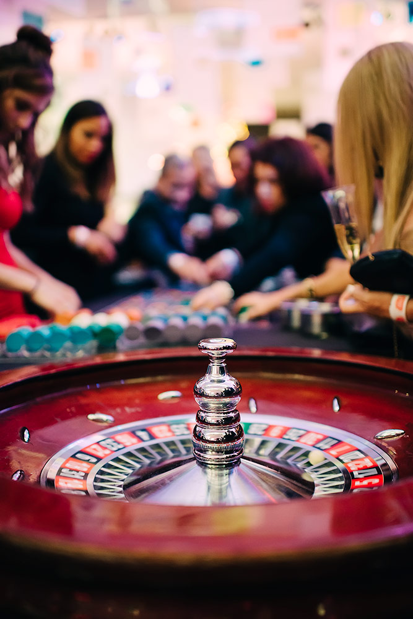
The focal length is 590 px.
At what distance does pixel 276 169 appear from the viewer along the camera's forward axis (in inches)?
119

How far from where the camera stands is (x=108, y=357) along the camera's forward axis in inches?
45.0

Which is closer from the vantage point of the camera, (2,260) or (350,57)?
(2,260)

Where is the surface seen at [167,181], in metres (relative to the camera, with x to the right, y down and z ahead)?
(-0.32, -1.05, 4.81)

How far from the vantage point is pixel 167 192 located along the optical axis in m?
4.83

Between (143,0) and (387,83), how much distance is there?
678 centimetres

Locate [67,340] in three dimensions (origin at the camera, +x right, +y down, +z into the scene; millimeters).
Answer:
(-420, 95, 1781)

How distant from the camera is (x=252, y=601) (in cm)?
40

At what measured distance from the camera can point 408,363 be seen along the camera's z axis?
105 cm

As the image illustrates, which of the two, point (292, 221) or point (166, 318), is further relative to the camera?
point (292, 221)

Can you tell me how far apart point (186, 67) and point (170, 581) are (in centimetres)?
914

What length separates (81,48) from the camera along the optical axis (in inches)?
225

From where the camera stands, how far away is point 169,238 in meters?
4.75

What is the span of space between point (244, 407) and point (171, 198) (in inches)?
156

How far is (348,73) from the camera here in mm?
1548

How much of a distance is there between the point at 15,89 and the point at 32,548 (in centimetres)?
211

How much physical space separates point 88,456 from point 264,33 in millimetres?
6687

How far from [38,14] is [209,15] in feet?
7.58

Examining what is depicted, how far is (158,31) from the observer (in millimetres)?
6828

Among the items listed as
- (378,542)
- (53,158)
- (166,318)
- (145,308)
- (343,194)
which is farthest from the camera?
(53,158)

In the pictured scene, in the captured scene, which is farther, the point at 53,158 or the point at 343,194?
the point at 53,158

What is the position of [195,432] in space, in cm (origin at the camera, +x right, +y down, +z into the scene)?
(-1, 16, 79)

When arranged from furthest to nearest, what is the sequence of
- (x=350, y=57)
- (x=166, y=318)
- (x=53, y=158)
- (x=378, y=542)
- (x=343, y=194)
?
(x=350, y=57)
(x=53, y=158)
(x=166, y=318)
(x=343, y=194)
(x=378, y=542)
